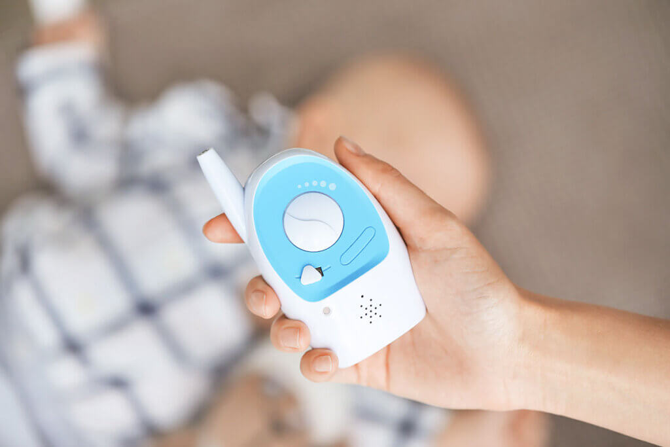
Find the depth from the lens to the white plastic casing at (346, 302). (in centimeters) about 34.5 centimeters
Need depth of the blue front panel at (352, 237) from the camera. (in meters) about 0.349 meters
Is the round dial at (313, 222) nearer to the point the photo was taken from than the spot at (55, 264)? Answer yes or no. yes
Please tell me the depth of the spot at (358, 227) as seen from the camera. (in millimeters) about 351 millimeters
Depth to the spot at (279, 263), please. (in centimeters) about 34.5 centimeters
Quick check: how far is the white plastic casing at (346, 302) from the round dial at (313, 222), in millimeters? about 41 millimeters
